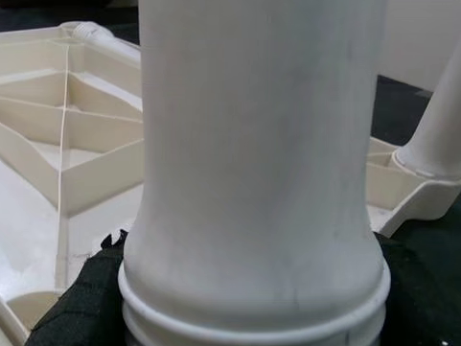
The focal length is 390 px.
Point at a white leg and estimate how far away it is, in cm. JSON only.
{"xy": [255, 280], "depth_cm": 5.7}
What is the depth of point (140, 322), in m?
0.063
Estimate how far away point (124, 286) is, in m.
0.067
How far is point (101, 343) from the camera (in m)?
0.060
